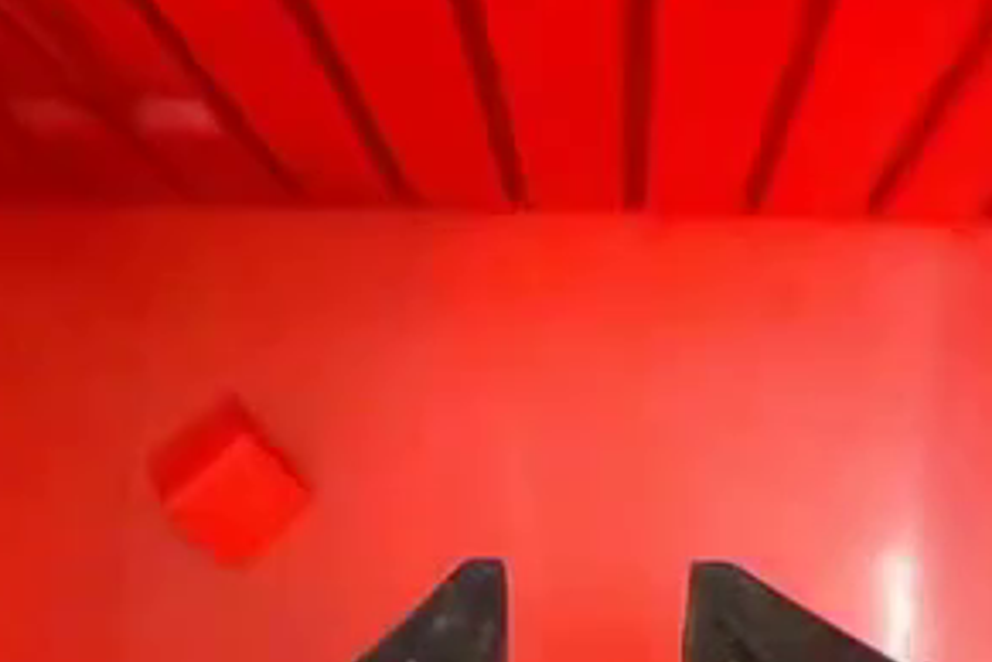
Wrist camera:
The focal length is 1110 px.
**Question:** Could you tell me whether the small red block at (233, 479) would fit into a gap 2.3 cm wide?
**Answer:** No.

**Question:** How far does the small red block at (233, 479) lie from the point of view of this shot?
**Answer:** 30.3 cm.

